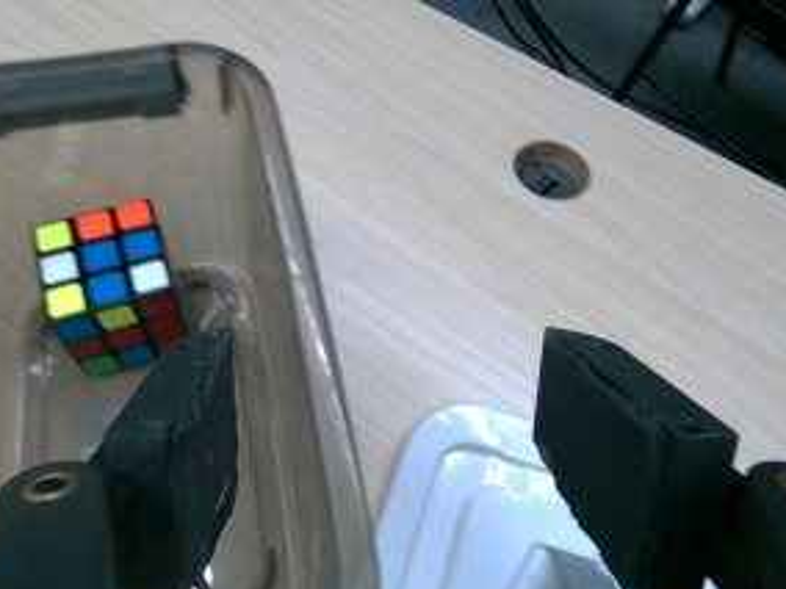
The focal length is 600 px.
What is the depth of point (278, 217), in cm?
20.1
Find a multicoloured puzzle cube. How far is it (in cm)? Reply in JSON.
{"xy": [109, 288], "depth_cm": 26.2}
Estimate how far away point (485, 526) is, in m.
0.276
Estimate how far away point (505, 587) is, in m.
0.264
